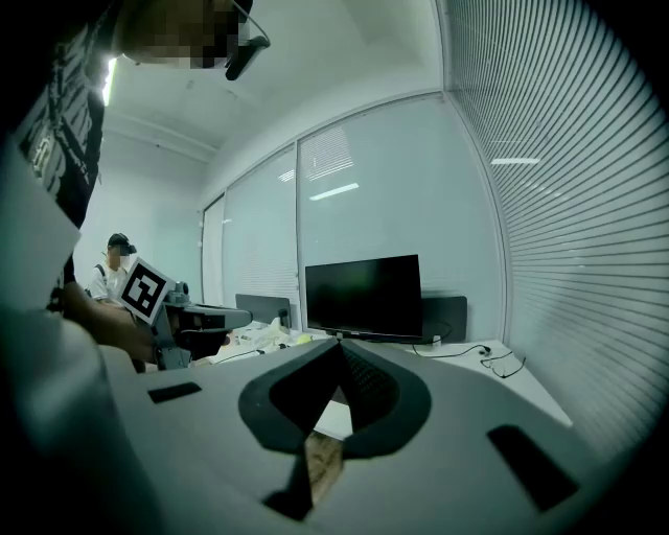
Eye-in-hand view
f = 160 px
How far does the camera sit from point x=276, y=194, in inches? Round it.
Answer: I'd estimate 51in.
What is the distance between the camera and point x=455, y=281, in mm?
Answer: That's 704mm.
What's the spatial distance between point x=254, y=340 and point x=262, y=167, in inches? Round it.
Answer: It comes to 64in.
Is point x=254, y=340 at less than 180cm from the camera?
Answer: yes
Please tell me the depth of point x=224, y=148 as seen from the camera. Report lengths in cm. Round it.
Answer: The camera is 207cm from point x=224, y=148.
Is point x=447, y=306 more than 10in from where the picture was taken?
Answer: yes
